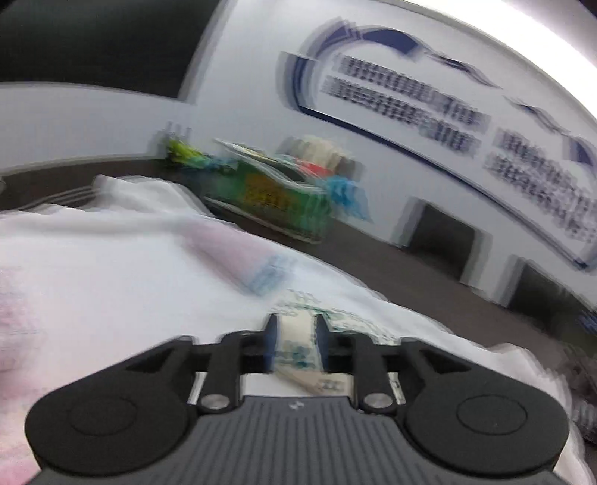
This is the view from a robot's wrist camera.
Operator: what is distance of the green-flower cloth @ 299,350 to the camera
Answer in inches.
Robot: 11.1 in
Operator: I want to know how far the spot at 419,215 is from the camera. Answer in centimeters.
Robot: 148.9 cm
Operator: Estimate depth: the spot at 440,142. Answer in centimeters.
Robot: 208.5 cm
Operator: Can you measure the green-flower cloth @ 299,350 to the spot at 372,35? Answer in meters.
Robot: 2.799 m
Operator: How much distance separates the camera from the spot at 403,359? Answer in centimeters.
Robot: 7.8 cm
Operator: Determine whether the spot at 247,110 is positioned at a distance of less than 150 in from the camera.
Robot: Yes
